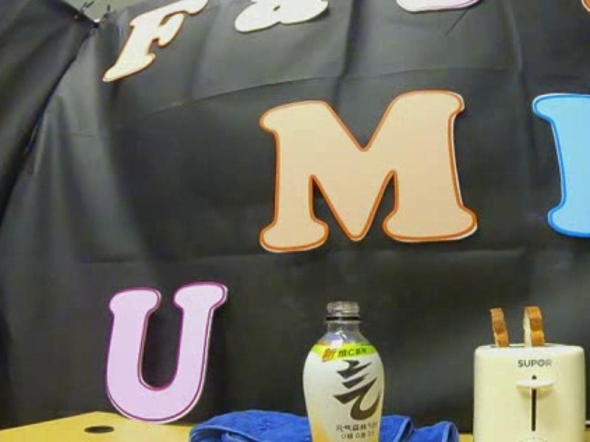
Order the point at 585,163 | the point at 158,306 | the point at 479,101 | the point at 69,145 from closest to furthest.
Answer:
1. the point at 585,163
2. the point at 479,101
3. the point at 158,306
4. the point at 69,145

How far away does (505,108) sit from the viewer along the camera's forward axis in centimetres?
67.3

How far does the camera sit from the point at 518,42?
27.68 inches

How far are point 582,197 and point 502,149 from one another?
153 mm

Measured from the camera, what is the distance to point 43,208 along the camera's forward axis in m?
1.013

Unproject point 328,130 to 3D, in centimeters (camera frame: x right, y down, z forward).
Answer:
(5.2, -18.5, 78.1)

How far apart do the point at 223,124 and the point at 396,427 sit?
0.709 metres

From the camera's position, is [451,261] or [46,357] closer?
[451,261]

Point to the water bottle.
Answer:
[346, 418]

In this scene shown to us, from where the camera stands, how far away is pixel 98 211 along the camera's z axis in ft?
3.149

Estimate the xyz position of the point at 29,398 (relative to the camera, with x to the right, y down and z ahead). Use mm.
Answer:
(-689, 415, 878)

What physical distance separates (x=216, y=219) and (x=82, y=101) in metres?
0.652

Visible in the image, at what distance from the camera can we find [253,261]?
78.4 cm

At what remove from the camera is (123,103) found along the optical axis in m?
1.046

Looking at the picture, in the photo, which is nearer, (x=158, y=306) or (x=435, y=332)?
(x=435, y=332)

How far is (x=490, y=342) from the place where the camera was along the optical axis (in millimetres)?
581

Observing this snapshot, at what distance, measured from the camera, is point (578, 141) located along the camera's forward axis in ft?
1.976

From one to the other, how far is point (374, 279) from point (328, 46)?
0.545 m
